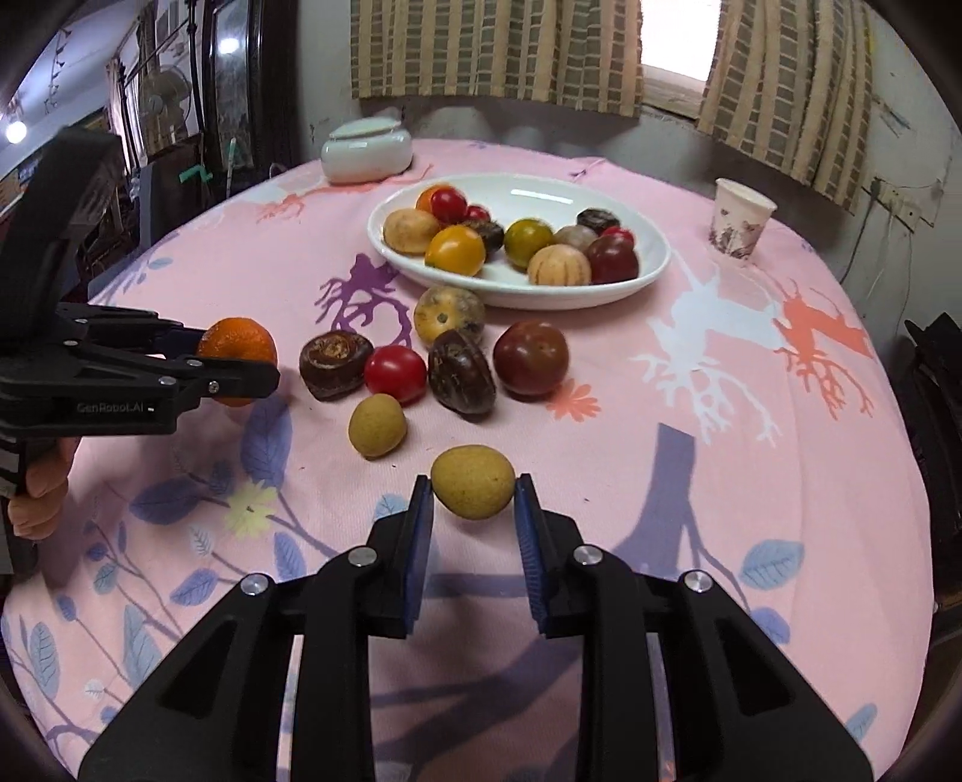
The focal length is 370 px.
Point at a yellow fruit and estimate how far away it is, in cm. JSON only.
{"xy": [472, 479], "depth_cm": 11.2}
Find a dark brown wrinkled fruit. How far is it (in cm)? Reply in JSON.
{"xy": [459, 373], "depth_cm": 16.5}
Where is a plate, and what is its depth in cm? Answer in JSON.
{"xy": [512, 197], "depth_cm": 36.3}
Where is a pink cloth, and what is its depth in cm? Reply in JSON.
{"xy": [723, 427], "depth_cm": 17.8}
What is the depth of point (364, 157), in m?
0.415
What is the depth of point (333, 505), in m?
0.152
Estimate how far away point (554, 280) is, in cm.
22.0
